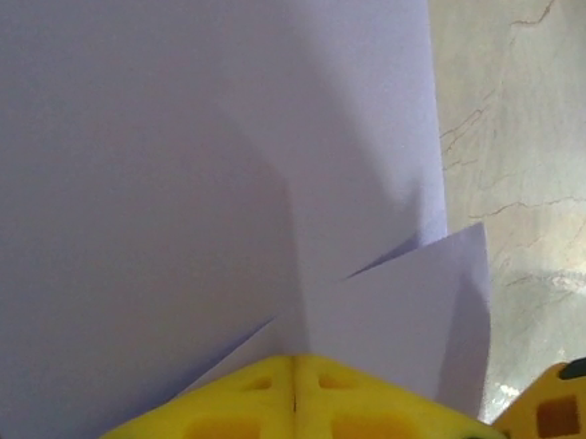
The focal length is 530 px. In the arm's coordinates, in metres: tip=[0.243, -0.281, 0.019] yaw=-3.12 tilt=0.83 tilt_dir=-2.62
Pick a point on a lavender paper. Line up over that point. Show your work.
Lavender paper: pixel (137, 131)
Spot straight below the gripper: (282, 379)
Error right in the image: about -0.027 m
Error up in the image: about 0.045 m
Image right, in the arm's axes = (cos(yaw), sin(yaw)) = (cos(-3.12), sin(-3.12)) = (-1.000, -0.022)
Image up, in the arm's axes = (-sin(yaw), cos(yaw)) = (0.022, -1.000)
Move = error right * image right + error up * image up = -0.027 * (-1.000, -0.022) + 0.045 * (0.022, -1.000) = (0.028, -0.044) m
New position = tip + move = (0.243, -0.281) + (0.028, -0.044) = (0.271, -0.325) m
Length of the move = sqrt(0.028^2 + (-0.044)^2) = 0.052 m
Lined up already (within 0.02 m)? 0.052 >= 0.02, so no
